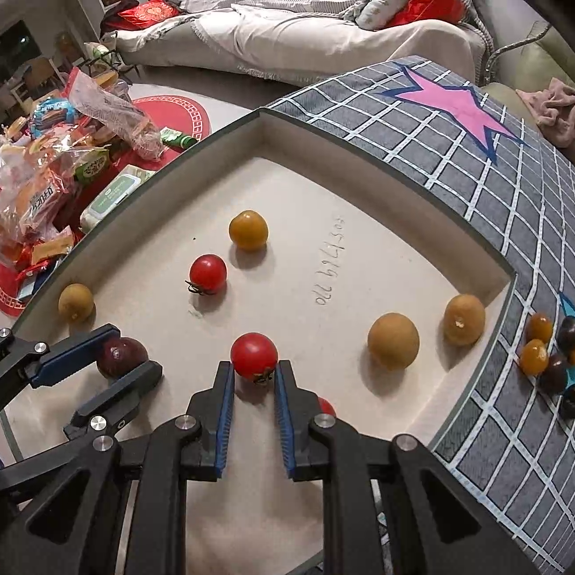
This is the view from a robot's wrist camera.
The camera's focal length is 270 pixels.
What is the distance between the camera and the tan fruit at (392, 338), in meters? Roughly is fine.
approx. 0.11 meters
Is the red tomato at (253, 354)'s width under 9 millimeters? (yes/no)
no
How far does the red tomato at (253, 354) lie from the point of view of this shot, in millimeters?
approx. 115 millimeters
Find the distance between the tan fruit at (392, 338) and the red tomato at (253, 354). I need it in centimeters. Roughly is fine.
approx. 6 centimeters
